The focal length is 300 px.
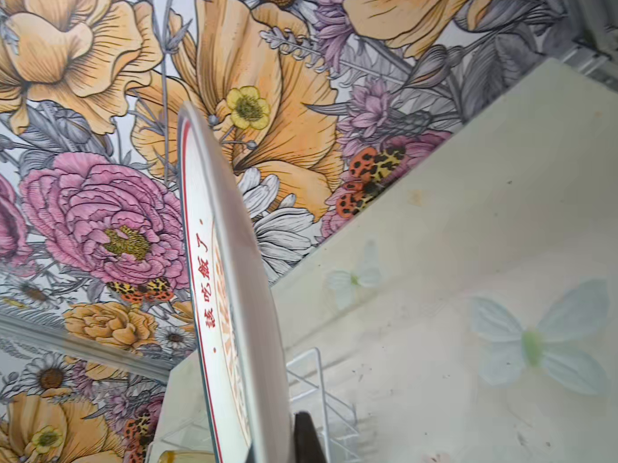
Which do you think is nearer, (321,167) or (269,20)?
(269,20)

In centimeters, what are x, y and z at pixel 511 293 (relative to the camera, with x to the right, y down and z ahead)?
(19.6, 5.8, 30.5)

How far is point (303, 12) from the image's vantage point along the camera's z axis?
14.84 inches

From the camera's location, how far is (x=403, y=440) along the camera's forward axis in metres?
0.307

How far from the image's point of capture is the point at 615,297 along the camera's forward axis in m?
0.251

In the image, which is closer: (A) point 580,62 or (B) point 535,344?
(B) point 535,344

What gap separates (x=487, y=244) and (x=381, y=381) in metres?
0.189

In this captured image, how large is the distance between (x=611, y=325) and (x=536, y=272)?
6.6 centimetres

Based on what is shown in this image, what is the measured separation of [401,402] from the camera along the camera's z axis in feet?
1.078

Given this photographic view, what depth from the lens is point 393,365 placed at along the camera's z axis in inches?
14.06

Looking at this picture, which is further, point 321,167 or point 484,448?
point 321,167

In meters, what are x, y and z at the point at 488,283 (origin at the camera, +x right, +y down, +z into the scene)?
(0.186, 0.053, 0.325)

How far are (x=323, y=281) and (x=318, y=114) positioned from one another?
0.255m

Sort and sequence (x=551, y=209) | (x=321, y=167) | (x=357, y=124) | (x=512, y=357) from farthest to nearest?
1. (x=321, y=167)
2. (x=357, y=124)
3. (x=551, y=209)
4. (x=512, y=357)

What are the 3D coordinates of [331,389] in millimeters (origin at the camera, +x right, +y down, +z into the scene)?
(30, 209, 407)

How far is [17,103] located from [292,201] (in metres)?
0.435

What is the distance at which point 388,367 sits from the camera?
361 millimetres

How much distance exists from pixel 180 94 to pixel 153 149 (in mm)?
101

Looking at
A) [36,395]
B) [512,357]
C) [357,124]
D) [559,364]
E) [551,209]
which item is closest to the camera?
[559,364]

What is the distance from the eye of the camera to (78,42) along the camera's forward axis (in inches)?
14.86

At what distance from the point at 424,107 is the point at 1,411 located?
3.652 feet

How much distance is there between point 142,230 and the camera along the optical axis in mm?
576

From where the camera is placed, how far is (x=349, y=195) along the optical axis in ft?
1.820
